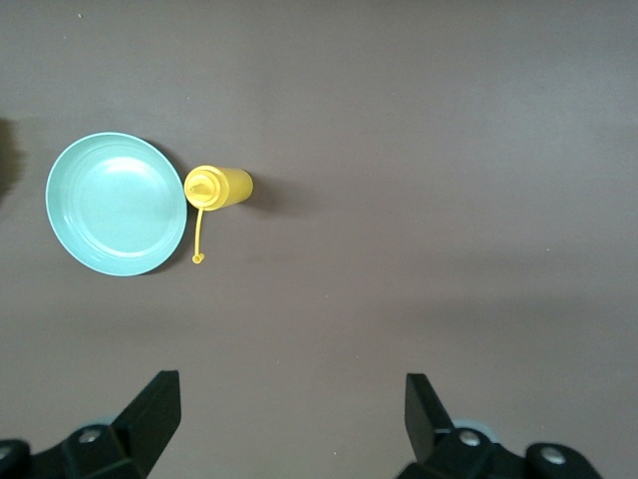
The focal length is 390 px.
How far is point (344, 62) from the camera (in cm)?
50.8
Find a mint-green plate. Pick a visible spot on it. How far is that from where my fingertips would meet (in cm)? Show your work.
Where the fingertips would meet: pixel (295, 381), depth: about 16.4 cm
Mint-green plate: pixel (116, 202), depth: about 54.7 cm
Ahead = object depth - fingertip depth = 54.7 - 16.4 = 38.3 cm
Right of the fingertips: about -28.2 cm
Down from the fingertips: about -11.5 cm
Straight-line distance = sqrt(ahead^2 + right^2 + down^2) = sqrt(38.3^2 + (-28.2)^2 + (-11.5)^2) = 48.9 cm
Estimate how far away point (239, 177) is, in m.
0.478
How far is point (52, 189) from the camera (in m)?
0.529
